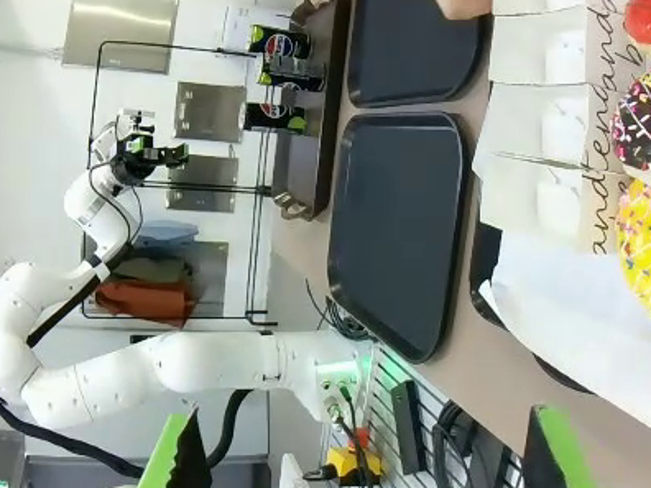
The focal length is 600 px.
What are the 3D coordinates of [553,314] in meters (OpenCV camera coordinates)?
(0.165, 0.051, 0.409)

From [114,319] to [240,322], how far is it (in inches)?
36.10

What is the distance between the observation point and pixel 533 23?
0.396 metres

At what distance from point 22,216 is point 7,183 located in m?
0.255

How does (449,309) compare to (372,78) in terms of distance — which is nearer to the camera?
(449,309)

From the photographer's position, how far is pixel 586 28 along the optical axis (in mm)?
329

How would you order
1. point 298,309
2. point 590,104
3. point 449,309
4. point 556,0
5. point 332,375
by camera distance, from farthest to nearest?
point 298,309
point 332,375
point 449,309
point 556,0
point 590,104

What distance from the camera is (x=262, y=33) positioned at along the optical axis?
100.3 cm

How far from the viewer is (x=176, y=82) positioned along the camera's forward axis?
3.918 metres

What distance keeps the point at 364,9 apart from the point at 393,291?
16.39 inches

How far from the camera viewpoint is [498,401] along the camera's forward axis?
0.486 metres

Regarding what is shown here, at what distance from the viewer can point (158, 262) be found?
4095mm

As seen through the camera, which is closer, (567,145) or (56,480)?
(567,145)

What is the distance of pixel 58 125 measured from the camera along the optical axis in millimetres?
3764

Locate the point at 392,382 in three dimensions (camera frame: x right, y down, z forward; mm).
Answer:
(113, 236, 993)

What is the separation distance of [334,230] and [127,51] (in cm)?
347.0

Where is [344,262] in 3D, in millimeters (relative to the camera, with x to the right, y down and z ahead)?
(27, 25, 841)

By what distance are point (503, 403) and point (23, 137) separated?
403.0cm

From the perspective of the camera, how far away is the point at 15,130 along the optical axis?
3693 millimetres

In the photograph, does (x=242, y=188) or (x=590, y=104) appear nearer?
(x=590, y=104)

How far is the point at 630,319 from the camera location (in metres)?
0.345

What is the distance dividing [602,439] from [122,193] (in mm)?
1085

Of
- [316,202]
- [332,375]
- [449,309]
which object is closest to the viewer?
[449,309]
